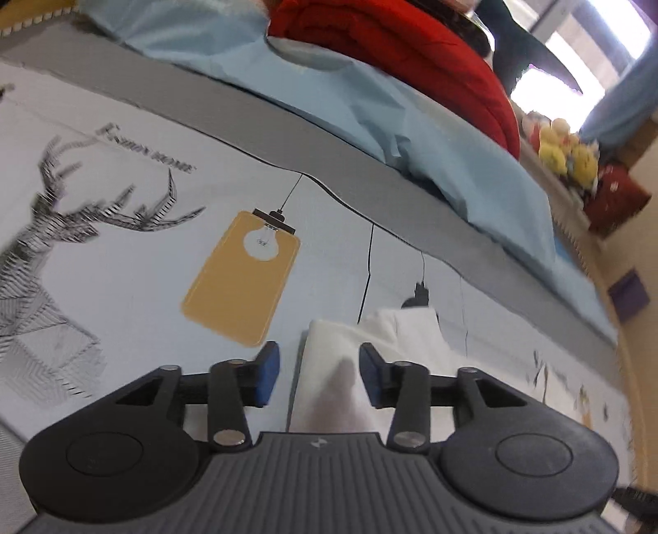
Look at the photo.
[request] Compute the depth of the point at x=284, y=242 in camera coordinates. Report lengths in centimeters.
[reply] 23.0 cm or so.
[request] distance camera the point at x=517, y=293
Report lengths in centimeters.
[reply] Estimated at 38.0 cm.
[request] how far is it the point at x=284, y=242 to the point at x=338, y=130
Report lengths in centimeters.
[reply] It comes to 24.4 cm.
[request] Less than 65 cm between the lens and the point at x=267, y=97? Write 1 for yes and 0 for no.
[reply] 1
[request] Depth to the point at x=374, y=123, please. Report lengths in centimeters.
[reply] 41.2 cm, roughly.
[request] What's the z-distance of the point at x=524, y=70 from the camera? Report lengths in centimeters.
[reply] Somewhere near 48.8 cm.
